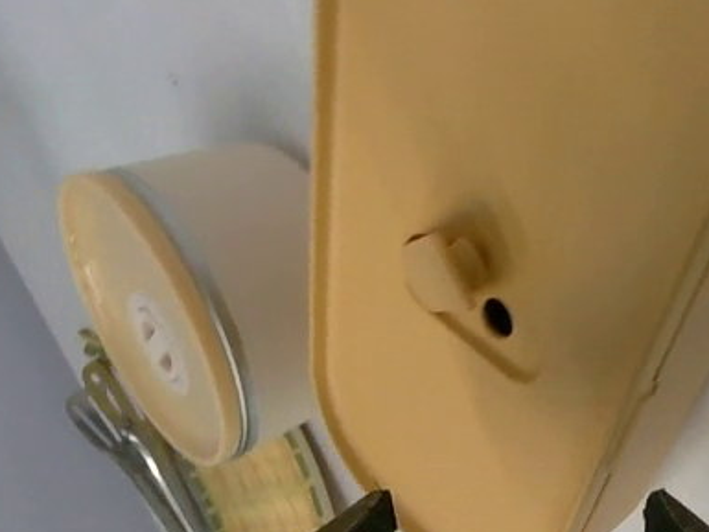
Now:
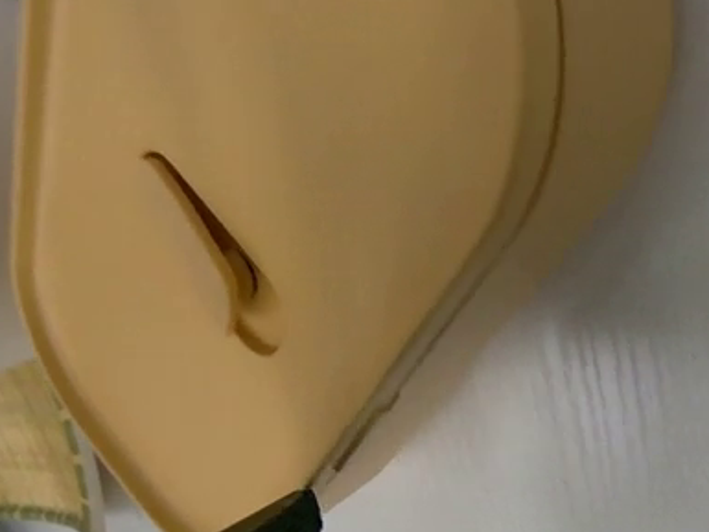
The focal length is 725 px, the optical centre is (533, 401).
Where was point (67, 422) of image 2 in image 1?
[312, 487]
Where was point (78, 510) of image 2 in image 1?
out of view
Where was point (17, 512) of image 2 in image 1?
out of view
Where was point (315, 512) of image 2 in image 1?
on the gripper
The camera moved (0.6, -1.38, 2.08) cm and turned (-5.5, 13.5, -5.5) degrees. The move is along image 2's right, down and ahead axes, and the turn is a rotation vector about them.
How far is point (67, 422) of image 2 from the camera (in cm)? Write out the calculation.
In image 1: (312, 487)
Lens distortion: too large to triangulate
Depth by eye ≈ 32.2 cm
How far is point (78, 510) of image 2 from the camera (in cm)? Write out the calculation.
In image 1: out of view, so can't triangulate
Depth by eye ≈ 37.5 cm
